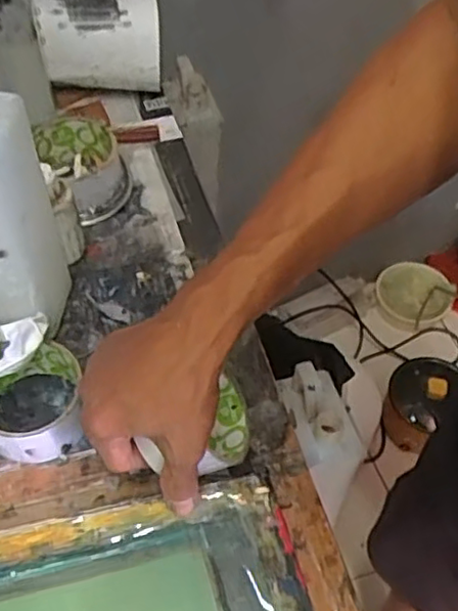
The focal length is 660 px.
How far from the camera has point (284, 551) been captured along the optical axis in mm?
417

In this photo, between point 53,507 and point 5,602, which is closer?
point 5,602

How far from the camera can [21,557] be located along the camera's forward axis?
407 mm

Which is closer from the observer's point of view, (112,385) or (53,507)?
(112,385)

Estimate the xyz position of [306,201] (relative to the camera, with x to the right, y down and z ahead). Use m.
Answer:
(0.043, -0.057, 0.383)

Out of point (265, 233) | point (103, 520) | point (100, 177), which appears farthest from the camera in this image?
point (100, 177)

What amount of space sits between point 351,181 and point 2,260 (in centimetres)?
24.2

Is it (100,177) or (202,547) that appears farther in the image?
(100,177)

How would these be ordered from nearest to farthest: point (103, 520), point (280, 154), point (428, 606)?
1. point (103, 520)
2. point (428, 606)
3. point (280, 154)

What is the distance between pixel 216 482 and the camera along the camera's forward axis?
43.9 centimetres

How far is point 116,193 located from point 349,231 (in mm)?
300

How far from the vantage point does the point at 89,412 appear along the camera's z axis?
39.1cm

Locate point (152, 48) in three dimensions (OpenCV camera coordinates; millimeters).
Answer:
(-75, -246, 678)

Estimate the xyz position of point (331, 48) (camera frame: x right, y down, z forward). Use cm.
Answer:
(15.9, -39.7, 110.9)

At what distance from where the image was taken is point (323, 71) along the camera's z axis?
1.135m

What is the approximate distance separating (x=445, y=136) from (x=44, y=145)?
38.5 centimetres

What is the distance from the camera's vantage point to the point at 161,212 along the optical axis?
24.88 inches

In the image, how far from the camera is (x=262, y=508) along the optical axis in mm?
433

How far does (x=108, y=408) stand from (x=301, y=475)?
6.74 inches

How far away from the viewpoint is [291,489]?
0.475m

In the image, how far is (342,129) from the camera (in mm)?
389

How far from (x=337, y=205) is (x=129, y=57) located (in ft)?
1.256

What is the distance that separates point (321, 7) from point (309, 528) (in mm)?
840
